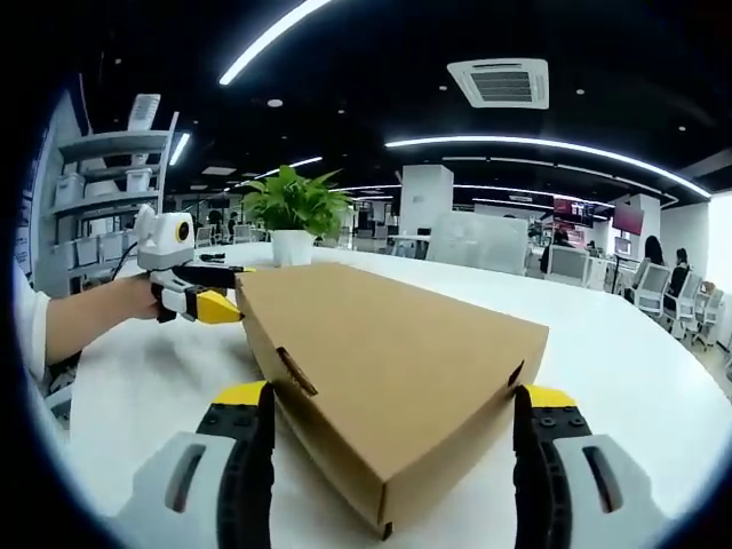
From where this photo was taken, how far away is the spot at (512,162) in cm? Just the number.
417.5

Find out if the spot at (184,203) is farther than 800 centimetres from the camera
nope

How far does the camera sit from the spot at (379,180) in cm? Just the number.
524.4

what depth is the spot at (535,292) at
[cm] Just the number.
61.3

